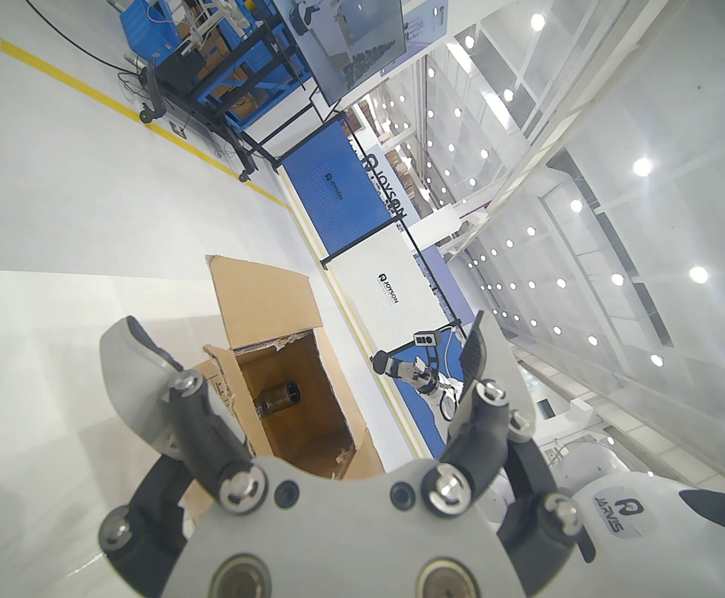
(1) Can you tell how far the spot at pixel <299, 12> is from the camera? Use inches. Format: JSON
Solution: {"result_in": 62.8}
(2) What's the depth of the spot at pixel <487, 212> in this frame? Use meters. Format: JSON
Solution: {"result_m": 5.906}
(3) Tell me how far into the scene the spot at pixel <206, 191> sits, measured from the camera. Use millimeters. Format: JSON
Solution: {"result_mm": 1894}
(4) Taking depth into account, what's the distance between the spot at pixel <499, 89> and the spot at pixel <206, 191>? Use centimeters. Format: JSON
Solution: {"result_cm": 518.7}
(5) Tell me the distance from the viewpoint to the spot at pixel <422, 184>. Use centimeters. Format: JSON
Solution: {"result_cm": 696.1}
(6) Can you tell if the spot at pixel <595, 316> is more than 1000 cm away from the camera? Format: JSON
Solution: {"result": false}
